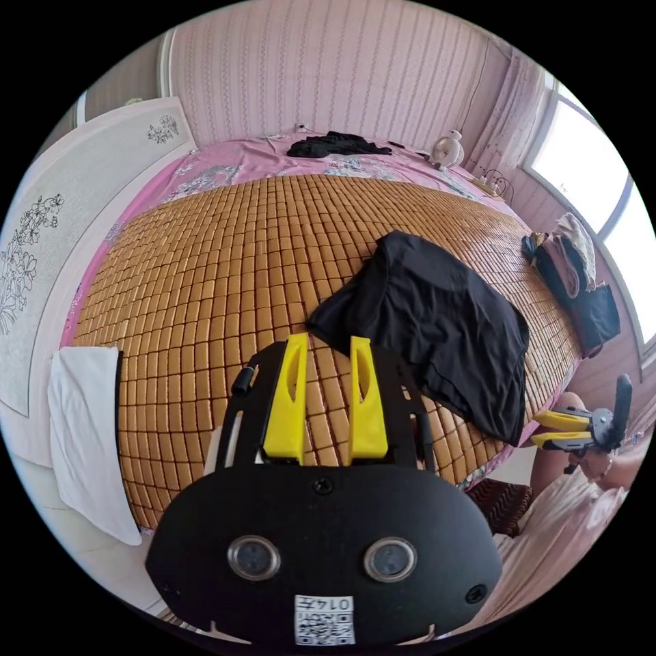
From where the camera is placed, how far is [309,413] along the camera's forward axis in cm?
23.8

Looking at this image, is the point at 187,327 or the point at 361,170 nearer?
the point at 187,327

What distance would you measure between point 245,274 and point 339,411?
0.941ft

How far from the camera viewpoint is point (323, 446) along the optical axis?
0.223 metres

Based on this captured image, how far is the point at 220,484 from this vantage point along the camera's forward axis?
4.3cm

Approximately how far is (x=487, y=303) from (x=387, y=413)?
1.393 ft

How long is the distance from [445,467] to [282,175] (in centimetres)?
90.4

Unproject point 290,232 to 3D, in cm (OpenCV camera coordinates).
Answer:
(-8.8, -22.8, 39.2)

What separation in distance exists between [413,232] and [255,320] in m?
0.454

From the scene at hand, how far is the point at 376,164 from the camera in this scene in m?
0.720

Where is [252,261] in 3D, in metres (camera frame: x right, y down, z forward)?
(-0.150, -0.143, 0.344)

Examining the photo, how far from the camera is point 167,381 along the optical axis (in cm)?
23.5

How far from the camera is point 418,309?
0.307 m

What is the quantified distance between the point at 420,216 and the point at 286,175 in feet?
1.594

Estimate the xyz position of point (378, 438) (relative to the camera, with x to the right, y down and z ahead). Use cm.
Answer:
(1.8, 3.9, 6.4)

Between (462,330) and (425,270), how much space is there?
13.6 centimetres

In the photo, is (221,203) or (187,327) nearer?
(187,327)

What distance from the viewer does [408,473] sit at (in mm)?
48

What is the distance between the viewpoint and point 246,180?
52.5cm

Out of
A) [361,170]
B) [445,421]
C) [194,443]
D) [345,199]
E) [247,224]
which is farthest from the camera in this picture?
[361,170]

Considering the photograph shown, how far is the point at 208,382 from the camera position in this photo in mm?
244

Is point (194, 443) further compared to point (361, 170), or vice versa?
point (361, 170)

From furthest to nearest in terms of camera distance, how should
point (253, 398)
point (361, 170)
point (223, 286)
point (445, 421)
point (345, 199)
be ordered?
point (361, 170) > point (345, 199) > point (223, 286) > point (445, 421) > point (253, 398)
